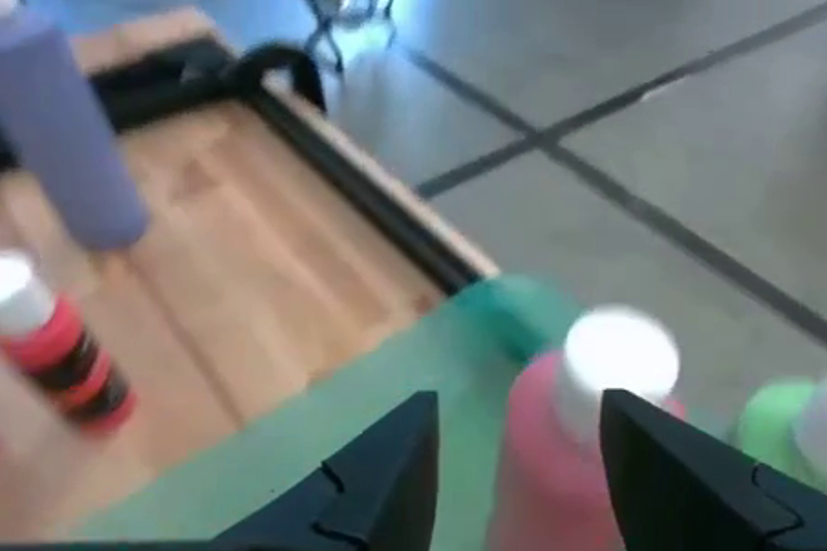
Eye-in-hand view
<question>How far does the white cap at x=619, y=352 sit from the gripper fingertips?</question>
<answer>3.8 cm away.</answer>
